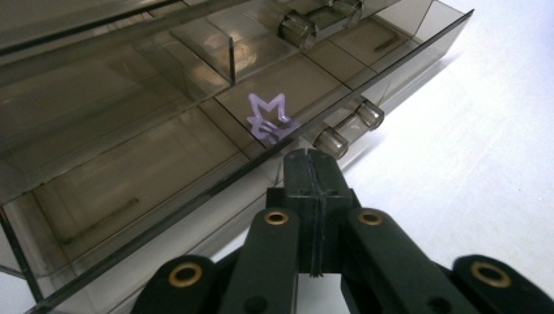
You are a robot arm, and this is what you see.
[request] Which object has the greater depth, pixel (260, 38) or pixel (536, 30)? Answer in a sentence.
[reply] Measured from the camera, the farther of pixel (260, 38) and pixel (536, 30) is pixel (536, 30).
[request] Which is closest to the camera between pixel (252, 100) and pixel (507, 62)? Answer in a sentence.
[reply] Pixel (252, 100) and pixel (507, 62) differ in depth, and the closer of them is pixel (252, 100).
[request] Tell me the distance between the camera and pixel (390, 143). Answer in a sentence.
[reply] The estimated depth of pixel (390, 143) from the camera is 14.2 cm.
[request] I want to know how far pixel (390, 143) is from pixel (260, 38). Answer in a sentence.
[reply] Measured point to point, pixel (390, 143) and pixel (260, 38) are 8.6 cm apart.
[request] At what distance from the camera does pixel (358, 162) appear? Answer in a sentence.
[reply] By my estimate, pixel (358, 162) is 13.3 cm from the camera.
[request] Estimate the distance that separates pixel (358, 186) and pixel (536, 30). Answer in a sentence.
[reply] The vector from pixel (358, 186) to pixel (536, 30) has a length of 22.2 cm.
